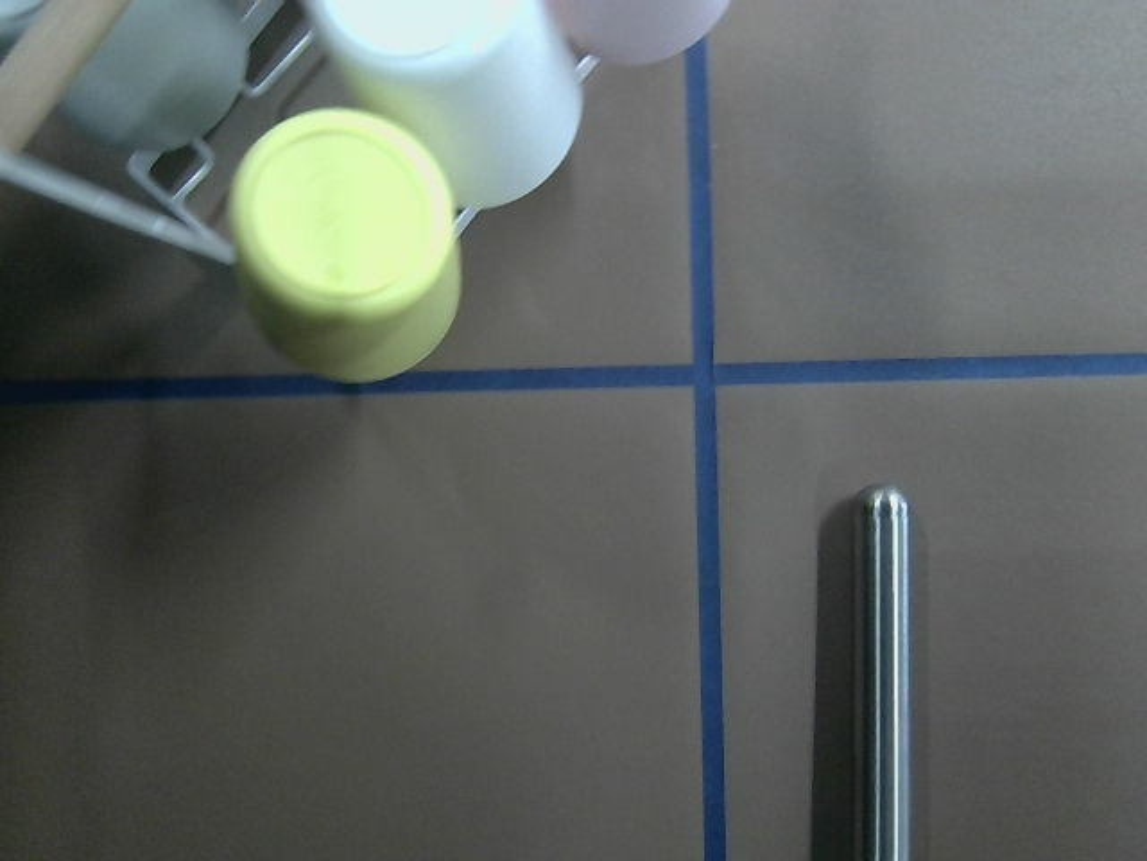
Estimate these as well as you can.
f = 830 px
<question>How far back from the lens is the cup at (341, 198) (mm)?</question>
<answer>216</answer>
<question>The cup at (341, 198) less wide than 100 millimeters?</question>
<answer>Yep</answer>
